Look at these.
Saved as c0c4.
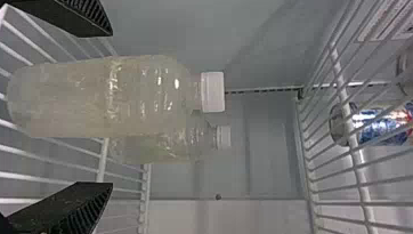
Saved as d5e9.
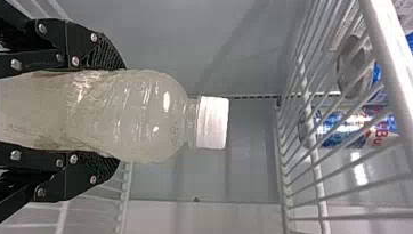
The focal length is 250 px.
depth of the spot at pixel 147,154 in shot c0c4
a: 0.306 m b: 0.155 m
a

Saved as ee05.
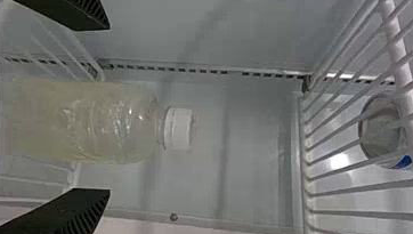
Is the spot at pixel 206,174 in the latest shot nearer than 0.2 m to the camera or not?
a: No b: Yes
a

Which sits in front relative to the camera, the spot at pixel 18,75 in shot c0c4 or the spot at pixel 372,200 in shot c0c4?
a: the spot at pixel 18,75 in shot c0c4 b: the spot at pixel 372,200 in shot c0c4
a

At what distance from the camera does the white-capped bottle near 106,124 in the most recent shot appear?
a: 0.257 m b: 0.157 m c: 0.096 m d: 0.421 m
b

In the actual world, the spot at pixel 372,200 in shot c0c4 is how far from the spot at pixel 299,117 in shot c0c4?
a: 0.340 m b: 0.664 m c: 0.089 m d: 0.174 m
d

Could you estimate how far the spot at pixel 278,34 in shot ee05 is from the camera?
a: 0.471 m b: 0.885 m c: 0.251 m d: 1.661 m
c

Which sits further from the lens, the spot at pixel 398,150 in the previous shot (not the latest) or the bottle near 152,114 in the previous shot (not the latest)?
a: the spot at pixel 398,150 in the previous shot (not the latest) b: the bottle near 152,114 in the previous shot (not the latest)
a

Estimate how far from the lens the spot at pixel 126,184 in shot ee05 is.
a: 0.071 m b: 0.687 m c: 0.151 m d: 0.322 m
d

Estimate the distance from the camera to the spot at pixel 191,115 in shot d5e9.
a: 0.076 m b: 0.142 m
b

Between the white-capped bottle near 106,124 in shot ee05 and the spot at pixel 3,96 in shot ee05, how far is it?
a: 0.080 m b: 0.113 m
a

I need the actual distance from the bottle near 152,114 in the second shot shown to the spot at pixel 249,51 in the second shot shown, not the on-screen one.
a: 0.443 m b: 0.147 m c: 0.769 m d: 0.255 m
d

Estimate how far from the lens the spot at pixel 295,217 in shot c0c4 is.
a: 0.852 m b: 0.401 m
b

